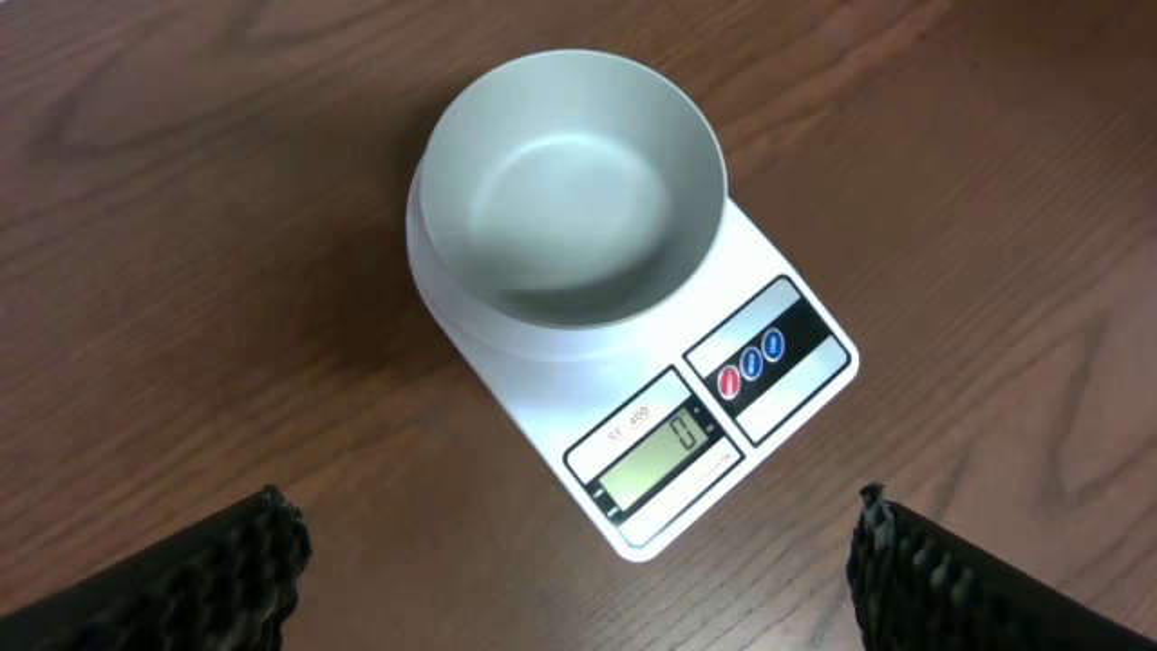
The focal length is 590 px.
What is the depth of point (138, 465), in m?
0.276
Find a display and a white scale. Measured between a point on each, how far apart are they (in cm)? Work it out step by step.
Display: at (677, 436), depth ≈ 27.2 cm
White scale: at (657, 400), depth ≈ 27.3 cm
Gap in the image plane ≈ 1.9 cm
Depth gap = 27.3 - 27.2 = 0.1 cm
Distance = √(gap in the image plane² + depth gap²) = √(1.9² + 0.1²) = 1.9 cm
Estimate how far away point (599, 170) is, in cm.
27.6
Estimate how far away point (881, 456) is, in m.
0.289
